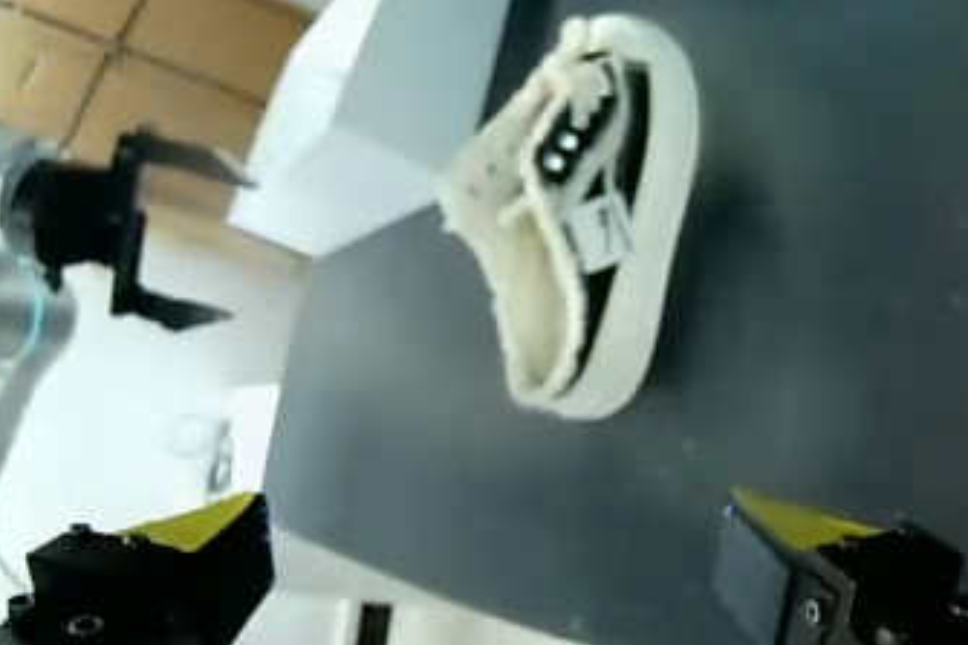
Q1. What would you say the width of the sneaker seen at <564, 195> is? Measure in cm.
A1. 13.8 centimeters

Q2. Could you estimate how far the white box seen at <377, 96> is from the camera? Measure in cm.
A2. 51.4 centimeters

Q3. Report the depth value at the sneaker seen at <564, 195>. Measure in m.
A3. 0.307 meters

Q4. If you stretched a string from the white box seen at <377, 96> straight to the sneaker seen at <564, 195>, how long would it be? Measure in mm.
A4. 278 millimeters

